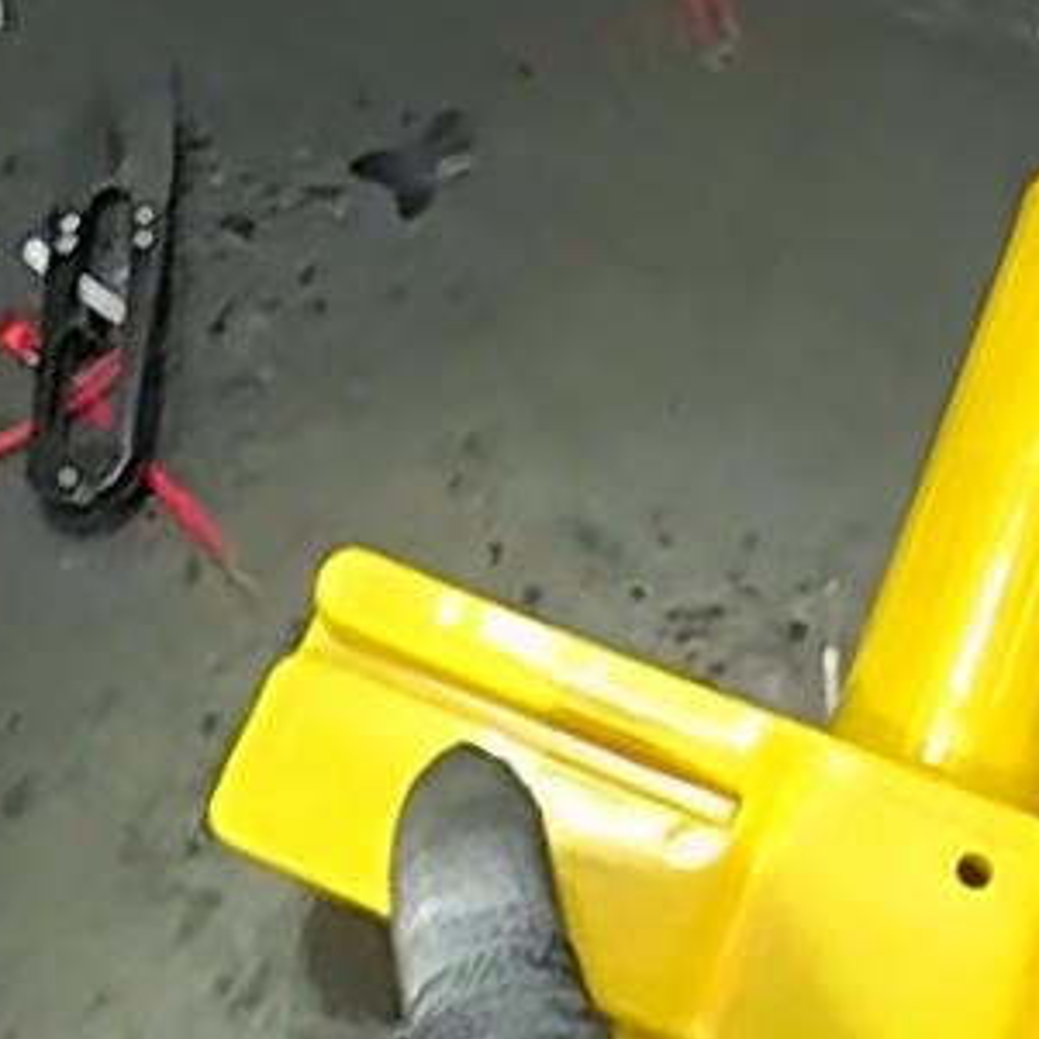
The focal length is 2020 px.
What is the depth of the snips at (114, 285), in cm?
35.9
